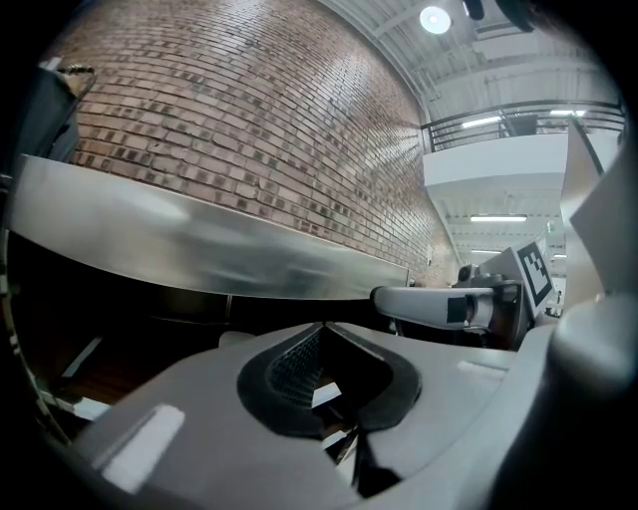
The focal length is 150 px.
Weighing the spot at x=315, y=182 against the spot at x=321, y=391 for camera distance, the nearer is the spot at x=321, y=391.
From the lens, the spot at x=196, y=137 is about 16.9 inches away.
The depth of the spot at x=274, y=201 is 26.1 inches.
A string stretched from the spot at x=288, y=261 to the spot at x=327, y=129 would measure 40.6 inches.
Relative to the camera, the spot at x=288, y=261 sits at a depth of 6.5 inches.
